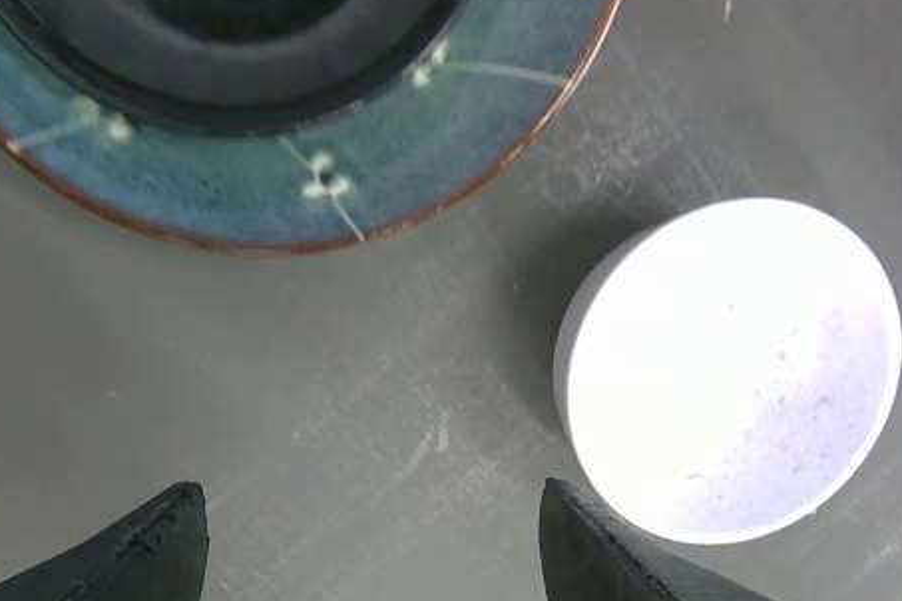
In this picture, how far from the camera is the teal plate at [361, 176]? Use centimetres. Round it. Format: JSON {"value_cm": 24}
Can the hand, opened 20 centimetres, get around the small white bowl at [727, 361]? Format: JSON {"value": true}
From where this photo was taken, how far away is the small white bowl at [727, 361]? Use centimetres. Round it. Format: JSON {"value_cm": 29}
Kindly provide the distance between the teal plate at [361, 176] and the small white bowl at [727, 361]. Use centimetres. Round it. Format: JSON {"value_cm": 16}
